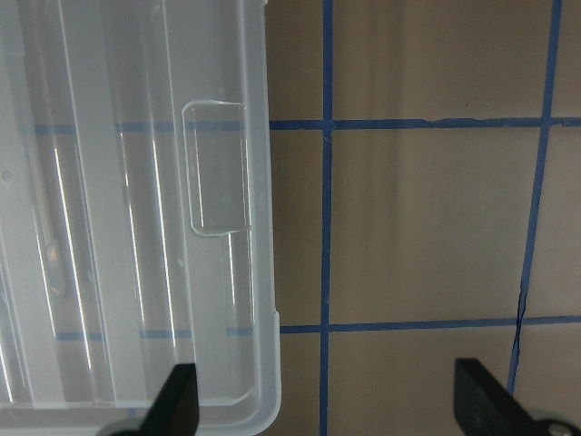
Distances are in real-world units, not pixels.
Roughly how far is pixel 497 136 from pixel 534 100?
0.05 metres

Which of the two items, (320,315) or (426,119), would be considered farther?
(320,315)

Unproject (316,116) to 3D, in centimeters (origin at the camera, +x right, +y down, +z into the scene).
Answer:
(2.2, -10.4, 44.4)

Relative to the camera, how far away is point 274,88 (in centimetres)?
43.6

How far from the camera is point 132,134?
0.44m

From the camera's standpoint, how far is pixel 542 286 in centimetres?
50.5

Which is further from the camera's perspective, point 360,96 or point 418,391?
point 418,391

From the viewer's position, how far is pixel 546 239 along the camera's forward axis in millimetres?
490

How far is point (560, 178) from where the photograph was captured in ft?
1.55

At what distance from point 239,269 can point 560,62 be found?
0.41m

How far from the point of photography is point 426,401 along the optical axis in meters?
0.54

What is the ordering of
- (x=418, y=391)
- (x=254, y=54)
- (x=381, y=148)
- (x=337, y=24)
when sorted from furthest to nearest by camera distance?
1. (x=418, y=391)
2. (x=381, y=148)
3. (x=337, y=24)
4. (x=254, y=54)

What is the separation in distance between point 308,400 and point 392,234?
0.24 m

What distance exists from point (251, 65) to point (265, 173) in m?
0.07

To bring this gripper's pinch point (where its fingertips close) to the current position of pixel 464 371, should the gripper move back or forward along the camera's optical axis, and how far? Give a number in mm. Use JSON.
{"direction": "back", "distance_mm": 22}

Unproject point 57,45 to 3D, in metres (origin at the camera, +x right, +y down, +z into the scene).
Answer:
(-0.235, -0.167, 0.411)

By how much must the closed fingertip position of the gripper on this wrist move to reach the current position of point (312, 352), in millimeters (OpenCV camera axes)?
(10, 108, 353)

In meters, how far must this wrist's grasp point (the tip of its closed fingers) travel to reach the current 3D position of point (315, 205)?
0.32

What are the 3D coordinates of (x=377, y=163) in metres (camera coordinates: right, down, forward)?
(0.089, -0.056, 0.459)

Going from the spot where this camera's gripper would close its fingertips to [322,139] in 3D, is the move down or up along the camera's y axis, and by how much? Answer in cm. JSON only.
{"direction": "up", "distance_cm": 14.1}

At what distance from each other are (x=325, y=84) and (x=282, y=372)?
13.52 inches

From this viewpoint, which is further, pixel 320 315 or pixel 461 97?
pixel 320 315

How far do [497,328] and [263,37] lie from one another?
0.45 m

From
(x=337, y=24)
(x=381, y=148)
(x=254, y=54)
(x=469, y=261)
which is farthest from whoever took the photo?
(x=469, y=261)

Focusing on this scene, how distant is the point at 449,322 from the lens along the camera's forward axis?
511 mm

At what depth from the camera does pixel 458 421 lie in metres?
0.14

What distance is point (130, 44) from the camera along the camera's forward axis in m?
0.42
